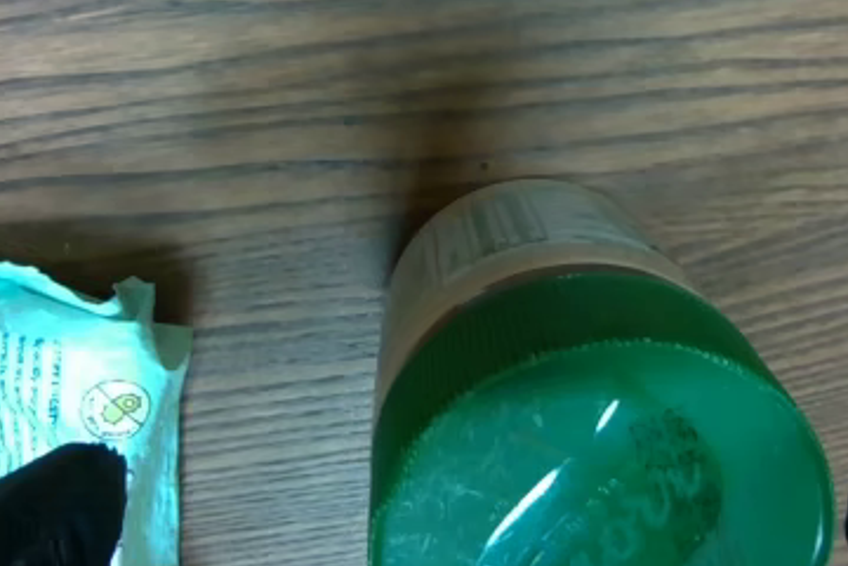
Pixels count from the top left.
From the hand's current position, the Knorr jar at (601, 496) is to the right.
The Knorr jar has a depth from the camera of 10 cm.
